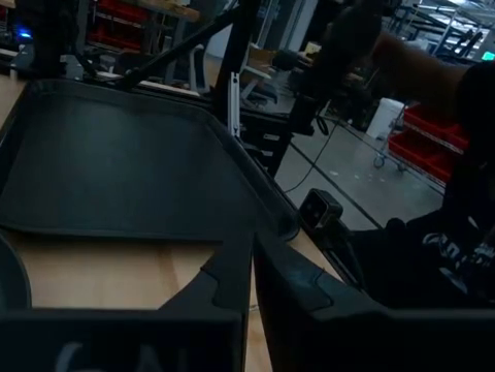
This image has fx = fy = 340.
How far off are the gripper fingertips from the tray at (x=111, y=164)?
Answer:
approx. 37.5 cm
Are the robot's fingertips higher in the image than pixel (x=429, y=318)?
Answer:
yes
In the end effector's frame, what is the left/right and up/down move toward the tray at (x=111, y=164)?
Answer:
left 16.2 cm, down 6.6 cm
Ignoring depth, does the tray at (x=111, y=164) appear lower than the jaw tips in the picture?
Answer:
no
